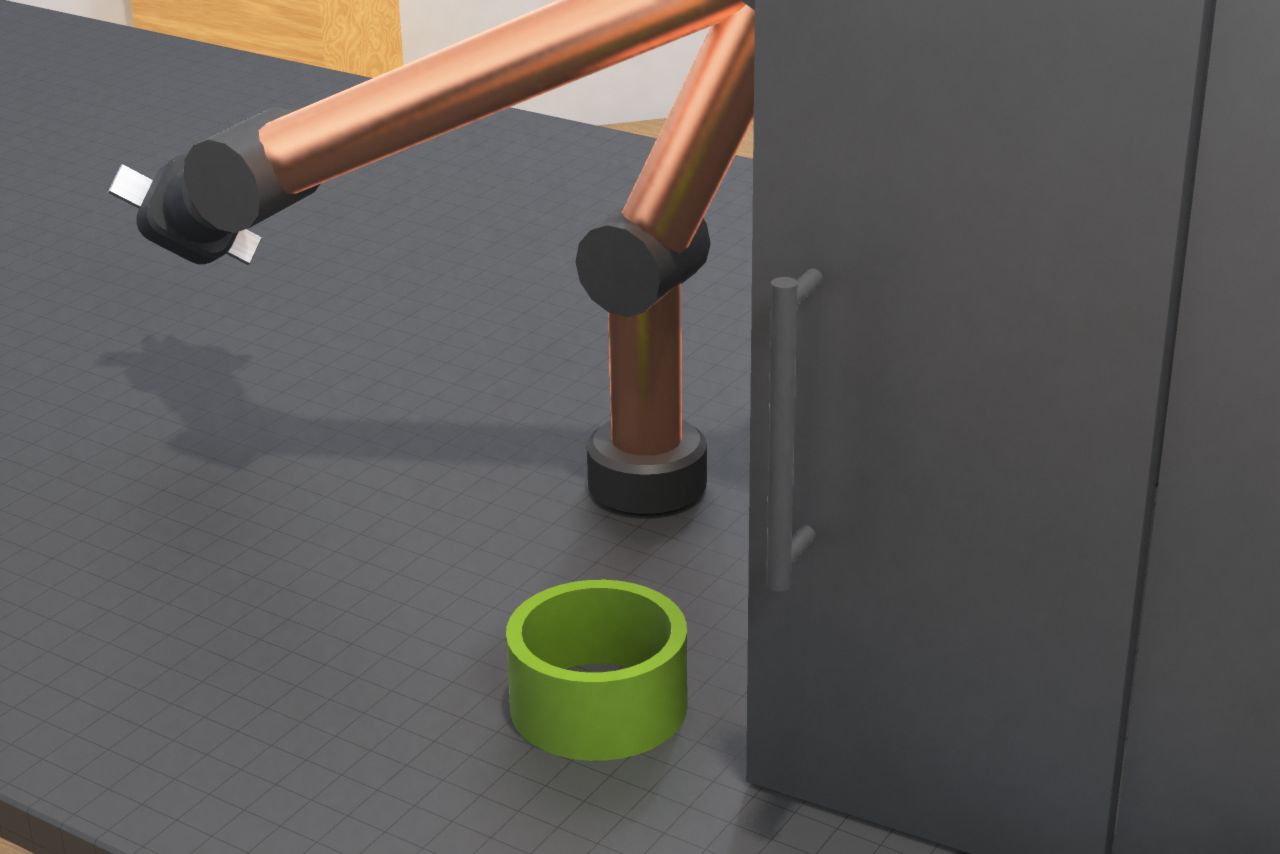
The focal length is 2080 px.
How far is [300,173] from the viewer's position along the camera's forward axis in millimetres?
1167

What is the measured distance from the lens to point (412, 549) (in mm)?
1214

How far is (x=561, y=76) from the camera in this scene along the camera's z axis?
1.11 meters

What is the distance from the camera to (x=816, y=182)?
851 mm

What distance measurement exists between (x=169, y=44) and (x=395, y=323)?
2.296 ft

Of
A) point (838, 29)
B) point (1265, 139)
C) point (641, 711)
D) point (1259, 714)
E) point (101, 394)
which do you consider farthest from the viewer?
point (101, 394)

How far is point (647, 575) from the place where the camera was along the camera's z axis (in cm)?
118.5

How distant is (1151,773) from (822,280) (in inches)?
10.32

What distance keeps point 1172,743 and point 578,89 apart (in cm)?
345.0

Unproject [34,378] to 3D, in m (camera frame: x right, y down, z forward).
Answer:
(-0.412, -0.033, 1.414)

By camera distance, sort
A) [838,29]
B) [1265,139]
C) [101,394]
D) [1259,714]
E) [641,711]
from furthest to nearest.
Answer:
[101,394] → [641,711] → [1259,714] → [838,29] → [1265,139]

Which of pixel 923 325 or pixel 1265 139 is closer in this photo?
pixel 1265 139

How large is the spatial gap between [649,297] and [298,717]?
30.3 centimetres

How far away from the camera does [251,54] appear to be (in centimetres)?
201.2

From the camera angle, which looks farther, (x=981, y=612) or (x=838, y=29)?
(x=981, y=612)

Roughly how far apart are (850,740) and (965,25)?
0.35 meters

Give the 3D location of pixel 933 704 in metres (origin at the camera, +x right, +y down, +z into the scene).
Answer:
(0.133, 0.125, 0.939)

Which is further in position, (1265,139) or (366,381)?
(366,381)

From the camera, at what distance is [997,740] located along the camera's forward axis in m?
0.93

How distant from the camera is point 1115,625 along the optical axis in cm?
87.4

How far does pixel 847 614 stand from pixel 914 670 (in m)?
0.04

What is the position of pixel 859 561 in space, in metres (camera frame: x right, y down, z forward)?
(0.098, 0.060, 0.924)

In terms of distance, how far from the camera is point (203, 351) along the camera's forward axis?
1.45m
